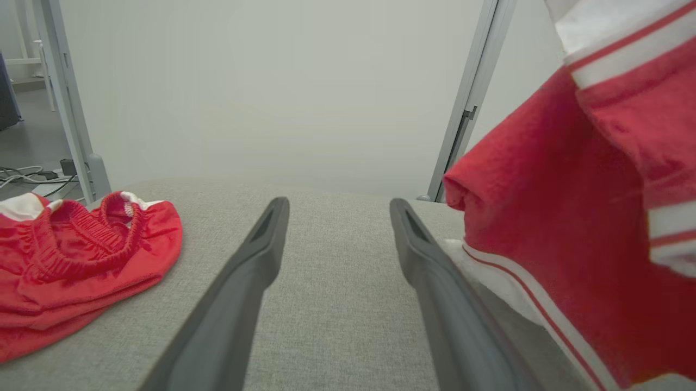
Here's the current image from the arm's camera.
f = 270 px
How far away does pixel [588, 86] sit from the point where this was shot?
0.11 m
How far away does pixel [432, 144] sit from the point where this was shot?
0.70 m
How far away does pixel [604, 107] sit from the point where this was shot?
0.11 m
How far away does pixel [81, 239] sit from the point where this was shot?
0.23 m
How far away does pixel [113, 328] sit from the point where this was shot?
0.19 m
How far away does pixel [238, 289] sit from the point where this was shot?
0.07 m
